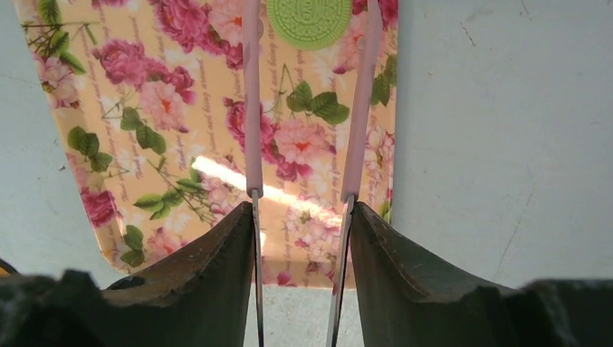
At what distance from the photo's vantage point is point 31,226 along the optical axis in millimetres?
317

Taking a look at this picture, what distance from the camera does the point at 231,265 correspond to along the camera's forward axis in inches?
4.01

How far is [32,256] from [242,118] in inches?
9.60

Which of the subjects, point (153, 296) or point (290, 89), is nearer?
point (153, 296)

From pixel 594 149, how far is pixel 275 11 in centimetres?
19.5

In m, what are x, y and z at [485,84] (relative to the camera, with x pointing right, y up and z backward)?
(0.099, 0.049, -0.213)

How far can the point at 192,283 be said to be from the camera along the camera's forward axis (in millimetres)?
75

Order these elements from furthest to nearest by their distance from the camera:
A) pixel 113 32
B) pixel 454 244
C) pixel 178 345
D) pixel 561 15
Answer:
pixel 454 244 > pixel 113 32 > pixel 561 15 > pixel 178 345

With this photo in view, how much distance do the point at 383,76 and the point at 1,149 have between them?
0.928ft

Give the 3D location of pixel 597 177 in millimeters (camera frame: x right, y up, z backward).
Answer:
(170, -2, -227)

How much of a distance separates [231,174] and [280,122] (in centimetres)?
5.1

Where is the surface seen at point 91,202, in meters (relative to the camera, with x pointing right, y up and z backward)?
(-0.154, -0.021, -0.278)

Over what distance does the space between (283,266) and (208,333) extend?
210mm

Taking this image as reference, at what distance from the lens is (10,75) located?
256 millimetres

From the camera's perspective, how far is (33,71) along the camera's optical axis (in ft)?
0.827

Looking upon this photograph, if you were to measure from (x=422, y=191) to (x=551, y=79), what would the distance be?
0.095 metres

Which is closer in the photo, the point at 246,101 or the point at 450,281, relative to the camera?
the point at 450,281

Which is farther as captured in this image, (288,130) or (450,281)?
(288,130)

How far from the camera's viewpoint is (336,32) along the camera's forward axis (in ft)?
0.681

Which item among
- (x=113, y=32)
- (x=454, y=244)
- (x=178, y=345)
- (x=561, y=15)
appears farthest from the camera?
(x=454, y=244)

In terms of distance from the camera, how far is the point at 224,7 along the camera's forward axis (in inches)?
8.29

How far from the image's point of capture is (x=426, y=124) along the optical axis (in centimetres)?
22.9

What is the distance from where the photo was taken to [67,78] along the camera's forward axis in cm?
24.5
